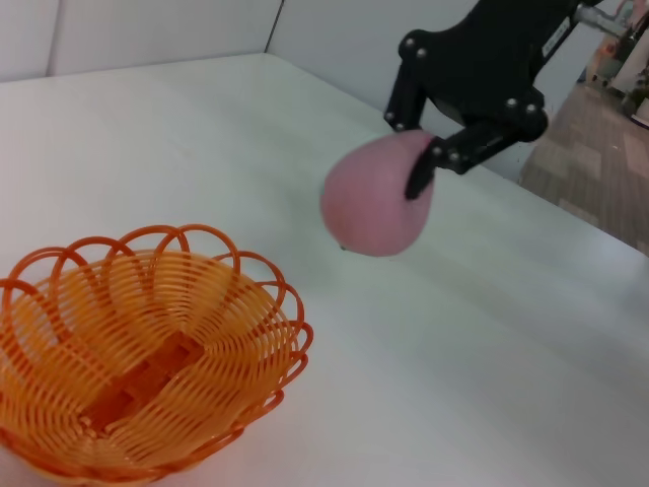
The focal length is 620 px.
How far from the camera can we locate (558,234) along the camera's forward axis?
703 millimetres

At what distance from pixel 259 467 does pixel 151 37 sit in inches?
19.11

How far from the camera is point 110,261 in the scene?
1.016 ft

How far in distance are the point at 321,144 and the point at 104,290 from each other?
38.6cm

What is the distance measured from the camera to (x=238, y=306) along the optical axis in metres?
0.35

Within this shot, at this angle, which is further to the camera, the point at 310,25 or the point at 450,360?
the point at 310,25

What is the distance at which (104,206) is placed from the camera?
1.339 ft

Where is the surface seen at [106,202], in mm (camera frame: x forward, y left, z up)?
(412, 140, 29)

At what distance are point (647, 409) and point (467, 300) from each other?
0.15 meters

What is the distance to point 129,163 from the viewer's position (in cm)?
46.5

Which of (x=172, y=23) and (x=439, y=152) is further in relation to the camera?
(x=172, y=23)

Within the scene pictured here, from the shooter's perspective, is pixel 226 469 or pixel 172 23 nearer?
pixel 226 469

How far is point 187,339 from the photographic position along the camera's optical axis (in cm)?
32.3

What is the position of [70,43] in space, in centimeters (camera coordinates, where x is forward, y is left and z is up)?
(53.7, 21.2, 17.5)

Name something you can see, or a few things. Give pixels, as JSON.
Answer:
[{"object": "peach", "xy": [372, 197]}]

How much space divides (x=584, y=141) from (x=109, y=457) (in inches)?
194.59

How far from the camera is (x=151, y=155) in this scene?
489 mm

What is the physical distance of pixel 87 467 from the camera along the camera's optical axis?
0.728 ft
